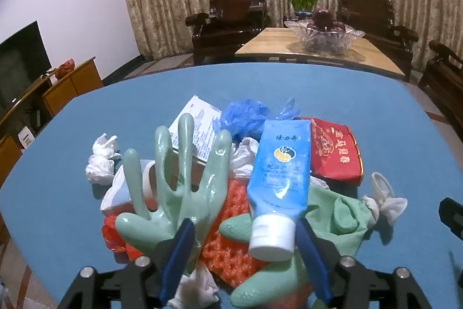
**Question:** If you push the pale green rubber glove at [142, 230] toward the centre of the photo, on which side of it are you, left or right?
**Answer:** left

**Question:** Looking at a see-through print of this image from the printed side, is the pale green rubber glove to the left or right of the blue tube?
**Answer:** left

